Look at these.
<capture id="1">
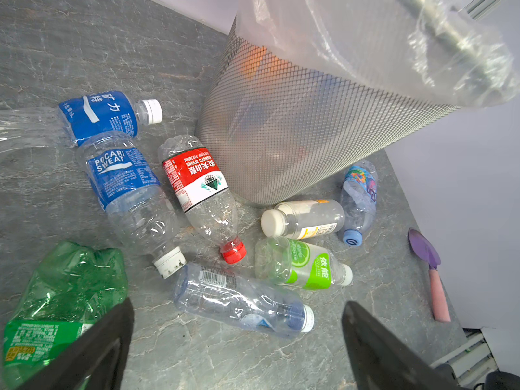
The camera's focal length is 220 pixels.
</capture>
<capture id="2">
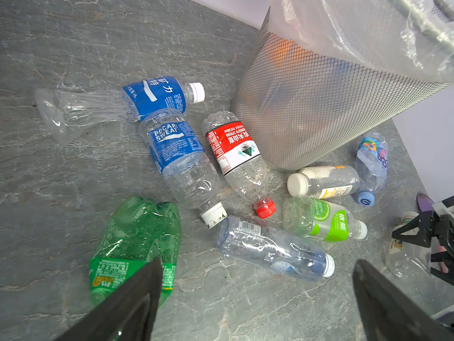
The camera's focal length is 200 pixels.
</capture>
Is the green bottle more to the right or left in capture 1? left
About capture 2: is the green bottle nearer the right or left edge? left
